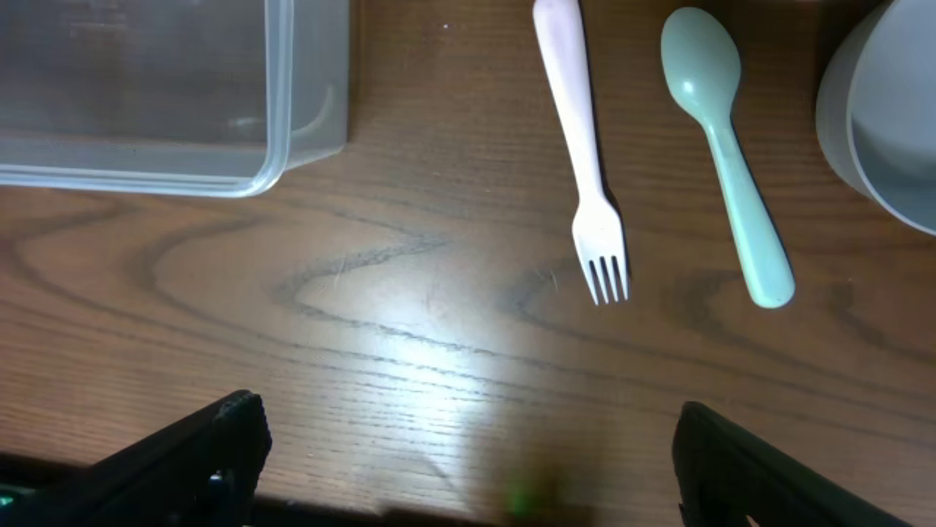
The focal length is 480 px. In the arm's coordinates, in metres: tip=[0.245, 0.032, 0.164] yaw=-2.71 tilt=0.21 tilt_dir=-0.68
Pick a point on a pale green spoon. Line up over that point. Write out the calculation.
Pale green spoon: pixel (699, 51)
Going straight down, the gripper lands at: (496, 249)
Error right in the picture ≈ 0.093 m
Error up in the picture ≈ 0.100 m
Picture right, in the arm's axes = (cos(yaw), sin(yaw)) = (cos(-2.71), sin(-2.71)) = (-0.908, -0.418)
Picture up, in the arm's axes = (-sin(yaw), cos(yaw)) = (0.418, -0.908)
Move = error right * picture right + error up * picture up = 0.093 * (-0.908, -0.418) + 0.100 * (0.418, -0.908) = (-0.043, -0.130) m
New position = tip + move = (0.245, 0.032) + (-0.043, -0.130) = (0.202, -0.098) m
Length of the move = sqrt((-0.043)^2 + (-0.130)^2) = 0.137 m
Lined up already (within 0.02 m)? 0.137 >= 0.02, so no
